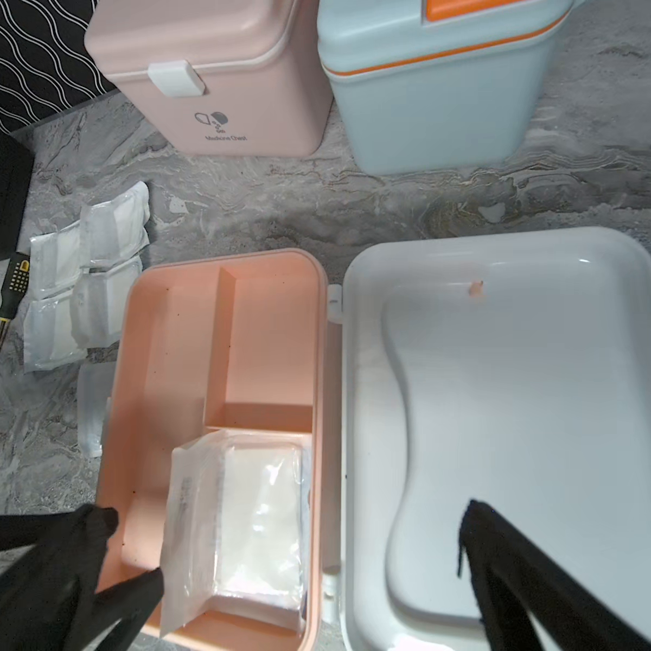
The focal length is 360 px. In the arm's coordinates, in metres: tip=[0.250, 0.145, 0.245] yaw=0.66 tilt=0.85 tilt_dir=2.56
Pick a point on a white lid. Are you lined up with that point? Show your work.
White lid: at (516, 399)
Where the gripper would land if lowered vertically: (371, 484)
Gap right in the picture ≈ 0.085 m
Gap up in the picture ≈ 0.046 m
Picture right, in the arm's axes = (cos(yaw), sin(yaw)) = (cos(0.66), sin(0.66)) = (0.790, 0.613)
Picture up, in the arm's axes = (-sin(yaw), cos(yaw)) = (-0.613, 0.790)
Move = gap right · picture right + gap up · picture up = 0.085 · (0.790, 0.613) + 0.046 · (-0.613, 0.790) = (0.039, 0.088) m
Goal = tip + move = (0.250, 0.145) + (0.039, 0.088) = (0.289, 0.233) m
Distance to move = √(0.039² + 0.088²) = 0.096 m
Lined up (within 0.02 m)? 0.096 ≥ 0.02, so no
